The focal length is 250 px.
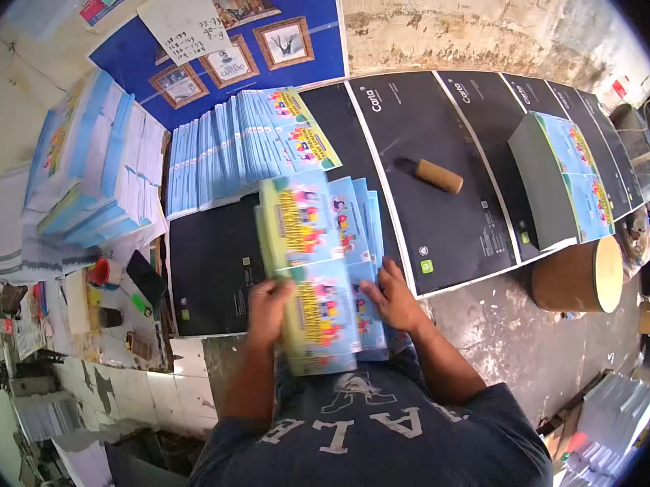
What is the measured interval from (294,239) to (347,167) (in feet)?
0.812

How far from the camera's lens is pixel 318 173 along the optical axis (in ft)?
1.339

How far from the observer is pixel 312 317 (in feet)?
1.267

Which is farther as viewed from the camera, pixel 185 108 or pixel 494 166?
pixel 185 108

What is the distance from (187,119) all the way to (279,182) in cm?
48.2

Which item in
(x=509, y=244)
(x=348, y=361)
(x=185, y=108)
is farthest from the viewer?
(x=185, y=108)

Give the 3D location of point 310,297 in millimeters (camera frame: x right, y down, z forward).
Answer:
(-23, 86, 392)

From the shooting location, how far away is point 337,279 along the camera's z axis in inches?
15.31

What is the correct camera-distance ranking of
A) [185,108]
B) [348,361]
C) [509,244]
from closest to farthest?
[348,361]
[509,244]
[185,108]

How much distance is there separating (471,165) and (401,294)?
381mm

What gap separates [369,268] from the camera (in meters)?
0.433

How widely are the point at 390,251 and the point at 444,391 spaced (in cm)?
29.0

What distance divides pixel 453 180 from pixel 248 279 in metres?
0.498

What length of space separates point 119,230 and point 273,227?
499 millimetres

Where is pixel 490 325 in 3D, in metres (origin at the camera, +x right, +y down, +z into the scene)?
(0.931, 0.448, 1.116)

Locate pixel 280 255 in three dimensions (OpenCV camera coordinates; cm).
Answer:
(-7.0, 1.9, 39.3)

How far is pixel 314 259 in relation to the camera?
0.392 metres

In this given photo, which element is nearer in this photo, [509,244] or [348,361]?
[348,361]

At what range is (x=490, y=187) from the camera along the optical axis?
1.645 feet

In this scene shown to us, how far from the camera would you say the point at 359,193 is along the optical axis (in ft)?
1.439

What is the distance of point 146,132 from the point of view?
20.22 inches

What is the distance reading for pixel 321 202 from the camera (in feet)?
1.308

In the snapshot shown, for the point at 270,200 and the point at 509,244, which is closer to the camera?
the point at 270,200
